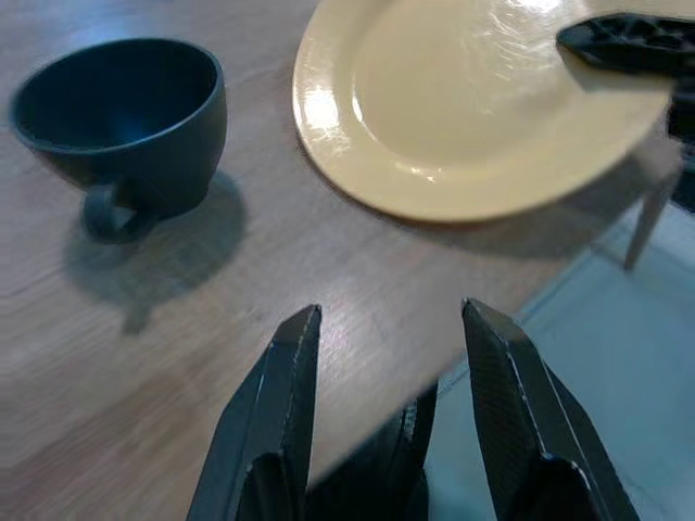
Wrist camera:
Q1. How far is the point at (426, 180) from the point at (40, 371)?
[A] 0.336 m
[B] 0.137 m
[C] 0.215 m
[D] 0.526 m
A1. C

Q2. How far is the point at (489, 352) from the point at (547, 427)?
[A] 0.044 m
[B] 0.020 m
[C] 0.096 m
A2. B

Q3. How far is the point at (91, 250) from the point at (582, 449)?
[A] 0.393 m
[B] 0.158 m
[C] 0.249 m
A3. C

